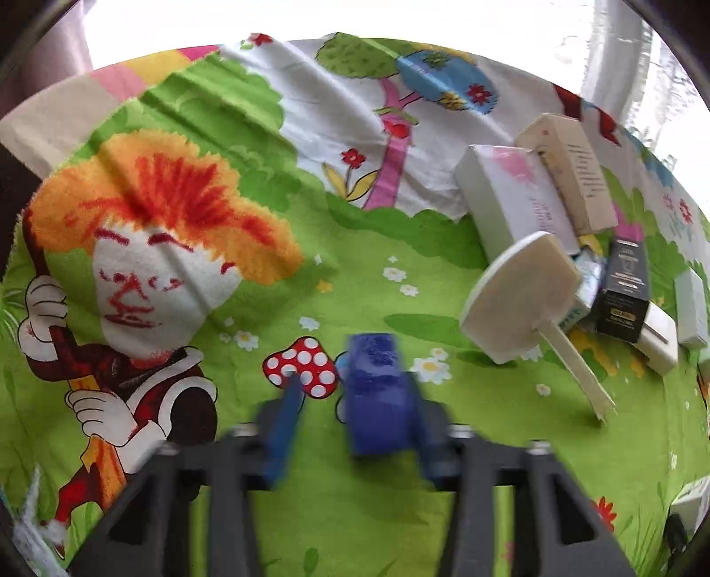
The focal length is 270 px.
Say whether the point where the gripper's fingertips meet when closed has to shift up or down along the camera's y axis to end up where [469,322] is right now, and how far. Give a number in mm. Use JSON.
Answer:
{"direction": "up", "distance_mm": 28}

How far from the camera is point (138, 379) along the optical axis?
9.7 cm

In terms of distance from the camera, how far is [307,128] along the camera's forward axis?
6.32 inches

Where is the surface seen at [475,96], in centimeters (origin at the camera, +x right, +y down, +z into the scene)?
(11.4, -19.2, 17.5)

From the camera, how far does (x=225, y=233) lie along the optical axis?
0.115m

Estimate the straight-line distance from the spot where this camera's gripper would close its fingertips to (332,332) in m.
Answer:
0.026

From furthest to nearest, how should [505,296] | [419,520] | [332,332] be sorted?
[332,332] > [505,296] > [419,520]

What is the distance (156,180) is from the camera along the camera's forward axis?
0.293 ft

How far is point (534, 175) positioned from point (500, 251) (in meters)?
0.068

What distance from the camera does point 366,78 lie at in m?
0.179

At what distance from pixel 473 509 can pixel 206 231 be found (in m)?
0.139

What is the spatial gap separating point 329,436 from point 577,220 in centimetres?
21.2

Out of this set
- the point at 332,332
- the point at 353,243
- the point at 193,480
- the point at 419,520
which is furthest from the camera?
the point at 353,243

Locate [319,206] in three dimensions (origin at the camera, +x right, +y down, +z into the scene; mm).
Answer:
(-19, -60, 155)

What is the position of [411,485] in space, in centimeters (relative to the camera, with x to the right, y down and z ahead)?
(2.7, 7.8, 10.0)

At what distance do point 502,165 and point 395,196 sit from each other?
7.9 centimetres

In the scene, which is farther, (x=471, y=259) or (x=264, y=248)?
(x=471, y=259)

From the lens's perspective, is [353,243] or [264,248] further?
[353,243]

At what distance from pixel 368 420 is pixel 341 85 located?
233 millimetres

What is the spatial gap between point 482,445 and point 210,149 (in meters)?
0.178

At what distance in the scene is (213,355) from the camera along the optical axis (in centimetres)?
12.0

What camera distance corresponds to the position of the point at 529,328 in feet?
0.377

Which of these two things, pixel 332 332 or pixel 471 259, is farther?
pixel 471 259

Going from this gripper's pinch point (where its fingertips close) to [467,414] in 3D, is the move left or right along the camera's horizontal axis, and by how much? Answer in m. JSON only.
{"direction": "right", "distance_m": 0.057}

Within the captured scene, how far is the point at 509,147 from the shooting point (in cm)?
14.8

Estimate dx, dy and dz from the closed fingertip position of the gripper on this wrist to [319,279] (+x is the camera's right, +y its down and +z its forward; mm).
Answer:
(-17, -50, 22)

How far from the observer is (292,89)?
0.159m
